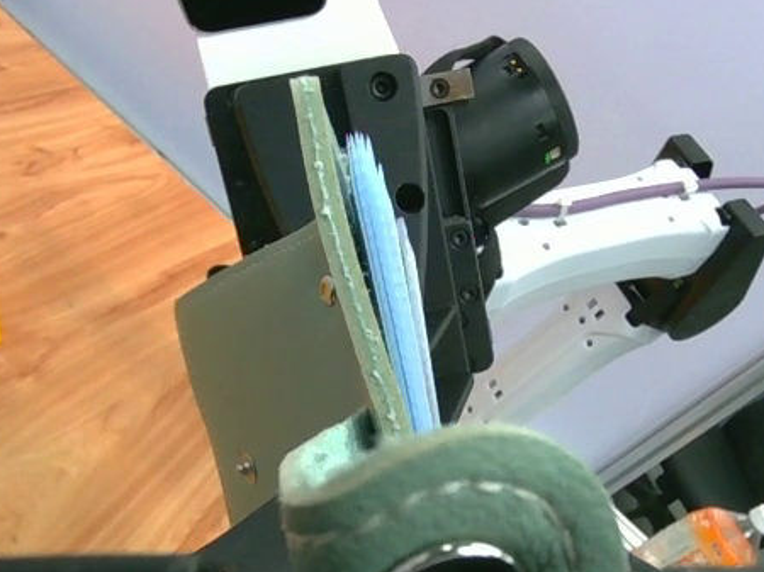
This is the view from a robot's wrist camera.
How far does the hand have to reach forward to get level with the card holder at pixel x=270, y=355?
Still 2.1 cm.

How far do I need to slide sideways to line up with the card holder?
Something like 3.7 cm left.

